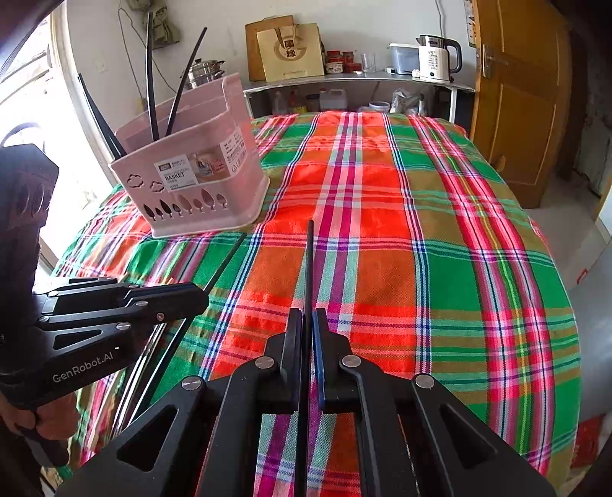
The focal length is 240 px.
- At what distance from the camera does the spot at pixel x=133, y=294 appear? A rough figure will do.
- Approximately 12 centimetres.
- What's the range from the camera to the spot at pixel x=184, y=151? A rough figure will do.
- Approximately 16 centimetres.
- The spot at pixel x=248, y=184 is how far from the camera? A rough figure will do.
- Approximately 22 centimetres.
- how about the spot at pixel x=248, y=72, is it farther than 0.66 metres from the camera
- Yes.
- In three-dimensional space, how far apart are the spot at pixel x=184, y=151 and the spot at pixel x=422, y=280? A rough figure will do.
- Approximately 21 centimetres.
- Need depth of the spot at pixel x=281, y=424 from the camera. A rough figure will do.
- Approximately 11 centimetres.
